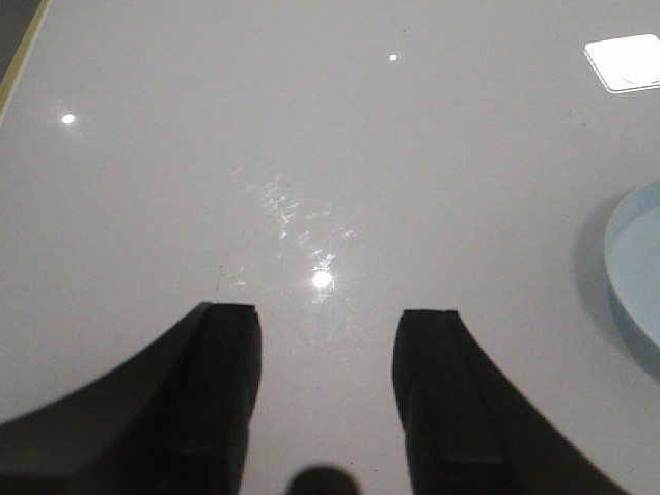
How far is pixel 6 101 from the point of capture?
0.598 m

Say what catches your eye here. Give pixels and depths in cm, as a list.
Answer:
- plate [639, 273]: 37.8 cm

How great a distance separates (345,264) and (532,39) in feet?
1.108

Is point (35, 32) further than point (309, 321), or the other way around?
point (35, 32)

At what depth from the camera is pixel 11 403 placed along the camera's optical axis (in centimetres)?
38.0

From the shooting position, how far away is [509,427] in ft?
0.258

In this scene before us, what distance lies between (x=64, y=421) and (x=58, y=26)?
75.4 cm

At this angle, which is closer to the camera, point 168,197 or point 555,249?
point 555,249

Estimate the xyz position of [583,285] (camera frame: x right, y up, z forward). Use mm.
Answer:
(186, -28, 378)

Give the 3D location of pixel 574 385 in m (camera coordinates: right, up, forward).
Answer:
(0.160, -0.090, 0.341)

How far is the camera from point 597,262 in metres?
0.388

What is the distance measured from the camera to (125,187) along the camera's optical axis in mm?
489

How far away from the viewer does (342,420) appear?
1.133ft

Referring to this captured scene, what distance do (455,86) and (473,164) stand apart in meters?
0.108

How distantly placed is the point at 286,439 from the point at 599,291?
246mm

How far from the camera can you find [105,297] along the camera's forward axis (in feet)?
1.385

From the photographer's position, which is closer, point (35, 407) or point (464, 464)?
point (464, 464)

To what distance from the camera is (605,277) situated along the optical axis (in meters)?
0.380
